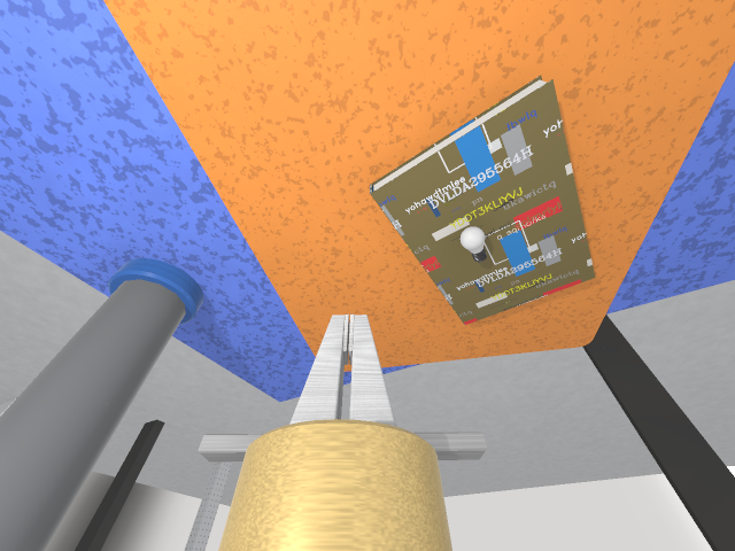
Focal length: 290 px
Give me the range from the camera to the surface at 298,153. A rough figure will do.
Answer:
approximately 24 centimeters
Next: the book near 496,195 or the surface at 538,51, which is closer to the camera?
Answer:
the surface at 538,51
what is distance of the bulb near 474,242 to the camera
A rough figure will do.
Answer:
approximately 25 centimeters
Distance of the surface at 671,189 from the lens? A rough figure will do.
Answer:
approximately 26 centimeters
